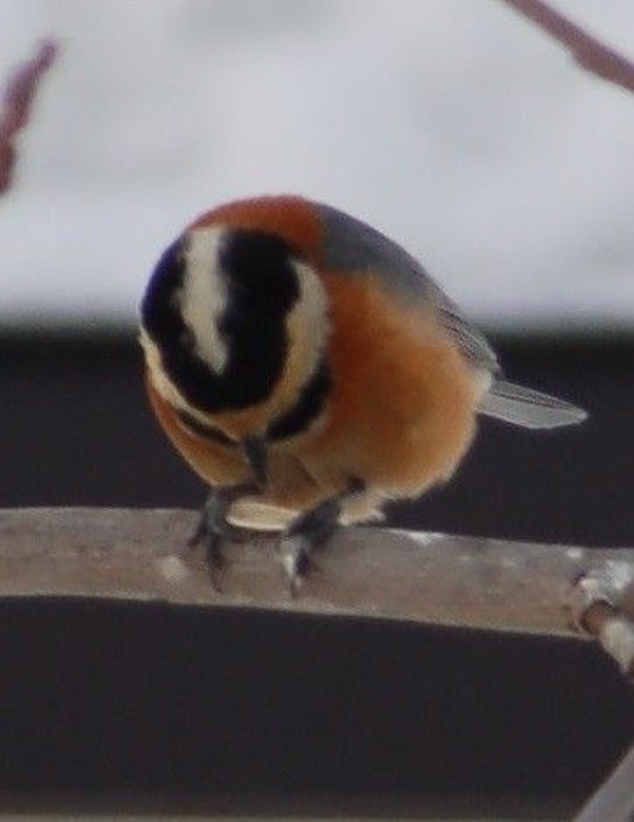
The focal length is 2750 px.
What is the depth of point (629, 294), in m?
0.64
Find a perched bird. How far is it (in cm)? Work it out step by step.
Location: (313, 370)
Opposite edges: (149, 287), (582, 419)
Apparent size = √((582 - 149)² + (419 - 287)²) = 453 px
Real size ≈ 8.5 cm
Distance from the camera = focal length × real size / apparent size = 2750 × 8.5 / 453 = 51.6 cm
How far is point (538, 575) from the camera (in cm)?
40.3
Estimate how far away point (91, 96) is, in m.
0.63
